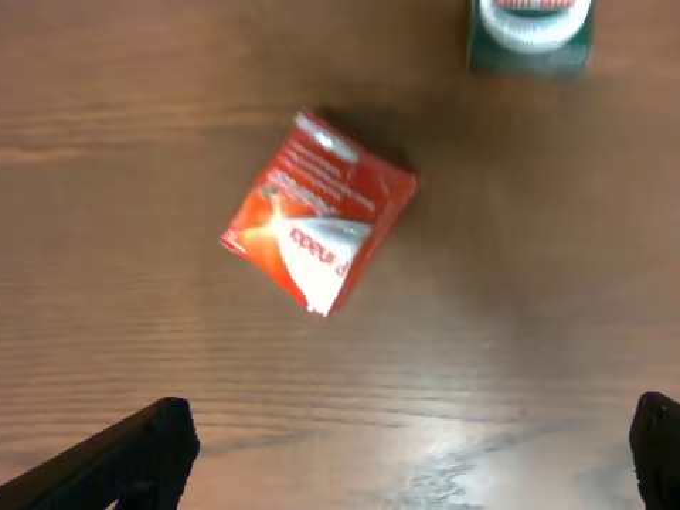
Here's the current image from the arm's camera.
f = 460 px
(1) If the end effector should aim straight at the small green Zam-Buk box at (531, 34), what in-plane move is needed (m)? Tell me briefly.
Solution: 0.065 metres to the right and 0.071 metres up, roughly.
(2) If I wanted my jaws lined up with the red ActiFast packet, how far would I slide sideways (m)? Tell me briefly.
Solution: 0.035 metres to the left, approximately.
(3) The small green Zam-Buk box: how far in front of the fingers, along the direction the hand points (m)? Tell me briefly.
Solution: Roughly 0.185 metres.
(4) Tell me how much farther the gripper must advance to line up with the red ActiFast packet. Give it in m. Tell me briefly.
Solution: That'd be 0.148 metres.
